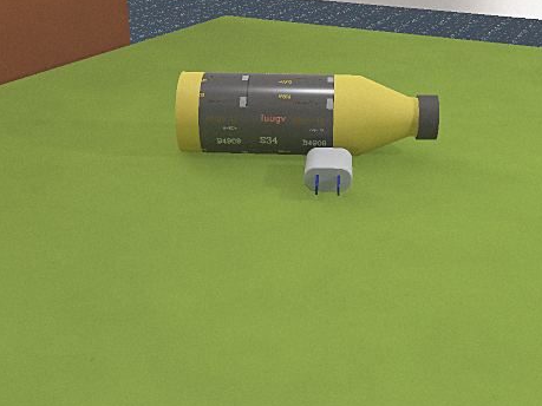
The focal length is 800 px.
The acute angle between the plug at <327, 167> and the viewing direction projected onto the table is 5°.
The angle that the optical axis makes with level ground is 24°.
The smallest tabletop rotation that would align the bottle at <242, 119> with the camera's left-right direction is 4°.
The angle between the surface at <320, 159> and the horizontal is 2°.
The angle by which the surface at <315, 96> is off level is 46°.
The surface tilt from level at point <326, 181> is 90°.
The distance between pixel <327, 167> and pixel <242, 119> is 0.07 m.
